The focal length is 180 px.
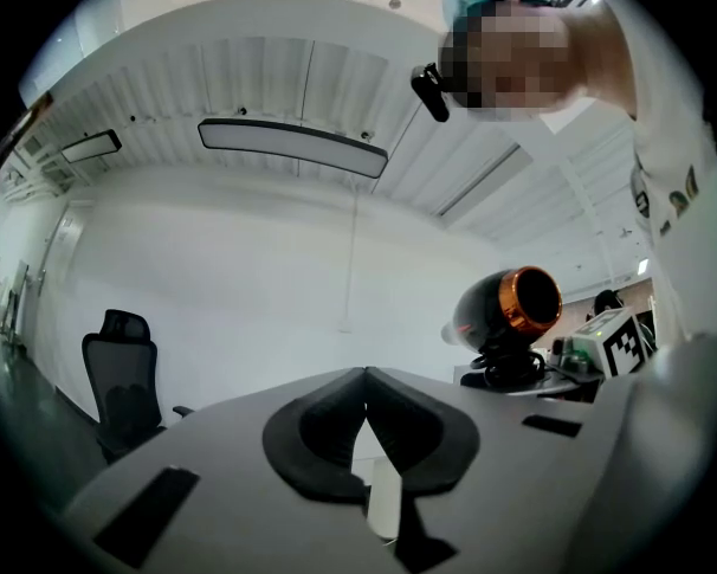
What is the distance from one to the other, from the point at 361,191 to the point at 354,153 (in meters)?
0.77

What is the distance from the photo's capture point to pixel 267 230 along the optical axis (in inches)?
50.48

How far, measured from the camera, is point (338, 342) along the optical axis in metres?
1.21

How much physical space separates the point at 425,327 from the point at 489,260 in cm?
144.2

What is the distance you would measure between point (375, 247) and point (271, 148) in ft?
3.50

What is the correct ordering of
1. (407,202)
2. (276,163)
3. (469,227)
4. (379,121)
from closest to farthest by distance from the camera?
(379,121), (276,163), (407,202), (469,227)

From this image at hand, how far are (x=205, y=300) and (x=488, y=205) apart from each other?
252.5 centimetres

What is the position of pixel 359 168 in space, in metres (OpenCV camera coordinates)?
(-0.001, -0.749, 1.007)

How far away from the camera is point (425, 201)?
170.4 centimetres

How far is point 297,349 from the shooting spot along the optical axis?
1121mm

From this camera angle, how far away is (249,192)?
1.31 meters

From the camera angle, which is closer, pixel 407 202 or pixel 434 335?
pixel 434 335

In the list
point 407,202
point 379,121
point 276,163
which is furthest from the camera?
point 407,202

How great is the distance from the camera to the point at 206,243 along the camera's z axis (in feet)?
3.64

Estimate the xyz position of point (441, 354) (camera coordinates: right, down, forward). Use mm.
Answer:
(725, 593, 1413)

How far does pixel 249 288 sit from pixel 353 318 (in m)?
0.77

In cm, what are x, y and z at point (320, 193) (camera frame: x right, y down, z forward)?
(-35.6, -85.5, 150.8)

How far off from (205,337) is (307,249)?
3.138ft

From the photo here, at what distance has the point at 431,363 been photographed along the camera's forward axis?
4.461 ft

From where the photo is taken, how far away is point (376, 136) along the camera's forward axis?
1.09 m

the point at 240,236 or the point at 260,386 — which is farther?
the point at 240,236

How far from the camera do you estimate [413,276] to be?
1.55 m

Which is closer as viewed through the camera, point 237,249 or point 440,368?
point 237,249
